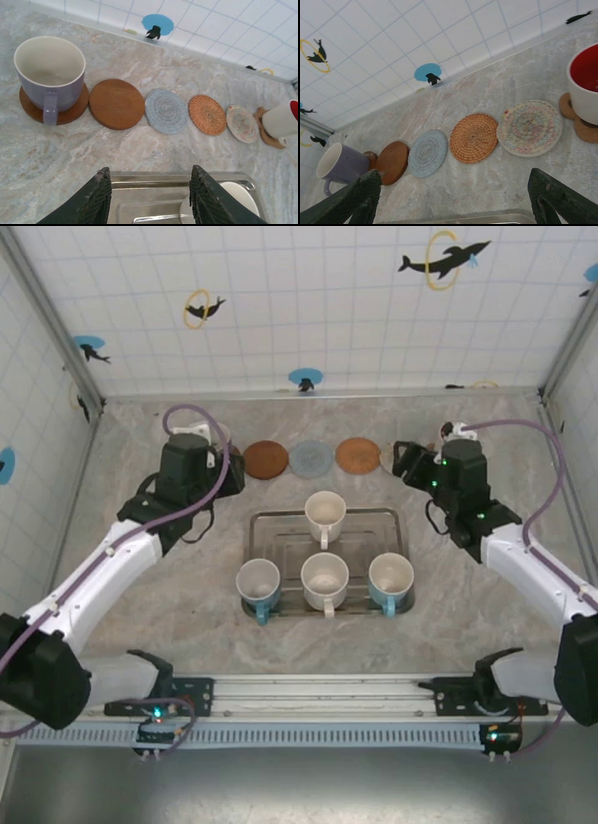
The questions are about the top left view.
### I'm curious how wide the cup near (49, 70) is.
Width-wise, the cup near (49, 70) comes in at 94 mm.

